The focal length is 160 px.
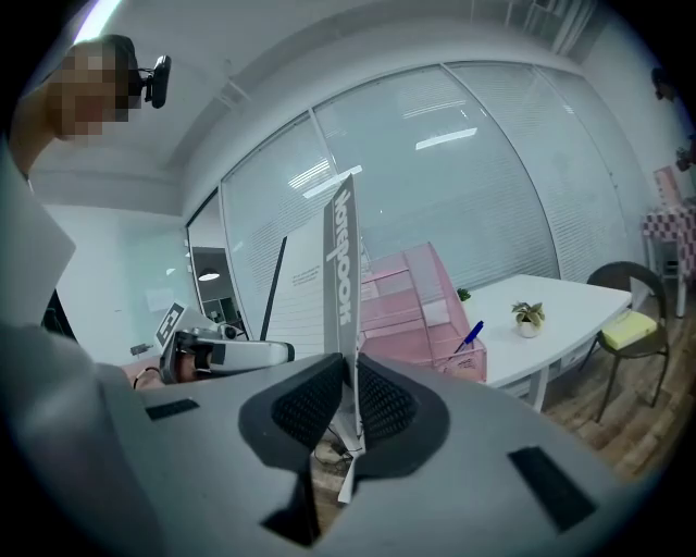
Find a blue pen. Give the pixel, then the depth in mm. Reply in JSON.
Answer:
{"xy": [470, 335], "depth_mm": 244}

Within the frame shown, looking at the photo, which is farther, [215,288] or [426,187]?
[215,288]

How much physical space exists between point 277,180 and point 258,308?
0.998m

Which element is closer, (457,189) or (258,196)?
(457,189)

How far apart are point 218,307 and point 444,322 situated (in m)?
5.122

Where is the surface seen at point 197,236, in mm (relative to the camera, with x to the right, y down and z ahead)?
(-2209, -578, 1871)

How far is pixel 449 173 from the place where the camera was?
27.64 inches

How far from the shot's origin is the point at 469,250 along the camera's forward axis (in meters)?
0.708

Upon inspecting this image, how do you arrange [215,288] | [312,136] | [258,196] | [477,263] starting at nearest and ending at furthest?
1. [477,263]
2. [312,136]
3. [258,196]
4. [215,288]

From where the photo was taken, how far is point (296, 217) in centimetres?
102.4

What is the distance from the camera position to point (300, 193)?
100.5cm

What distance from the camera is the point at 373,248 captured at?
0.869 metres

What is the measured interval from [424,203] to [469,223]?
0.248 m

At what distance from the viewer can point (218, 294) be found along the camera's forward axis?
3581 mm

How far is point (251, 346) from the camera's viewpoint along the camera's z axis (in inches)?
4.58

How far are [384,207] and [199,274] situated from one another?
14.554ft

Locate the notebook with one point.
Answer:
[344, 272]

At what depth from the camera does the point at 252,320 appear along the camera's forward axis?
48.58 inches

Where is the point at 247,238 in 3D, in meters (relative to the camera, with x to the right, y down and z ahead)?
(-0.819, -0.303, 1.195)
